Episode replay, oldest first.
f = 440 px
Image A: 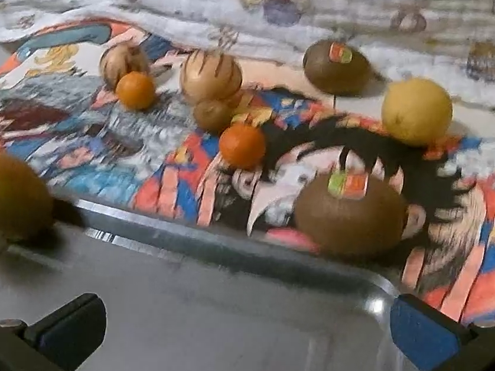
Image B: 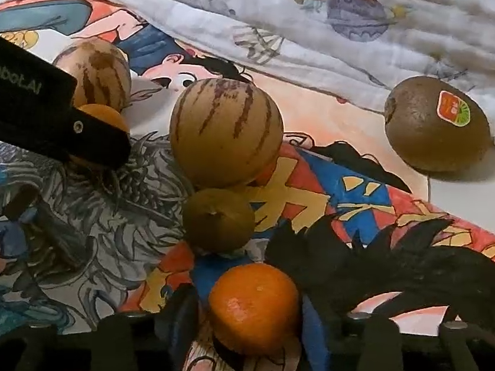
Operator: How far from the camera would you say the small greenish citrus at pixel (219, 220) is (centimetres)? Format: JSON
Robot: {"estimate_cm": 17.5}
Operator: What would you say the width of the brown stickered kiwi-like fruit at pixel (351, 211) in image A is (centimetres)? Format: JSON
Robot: {"estimate_cm": 6.4}
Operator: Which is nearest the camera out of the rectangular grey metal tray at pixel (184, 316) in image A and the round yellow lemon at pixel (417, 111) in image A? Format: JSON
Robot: {"estimate": "rectangular grey metal tray"}
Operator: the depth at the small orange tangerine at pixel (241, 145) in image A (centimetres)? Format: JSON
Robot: {"estimate_cm": 30.8}
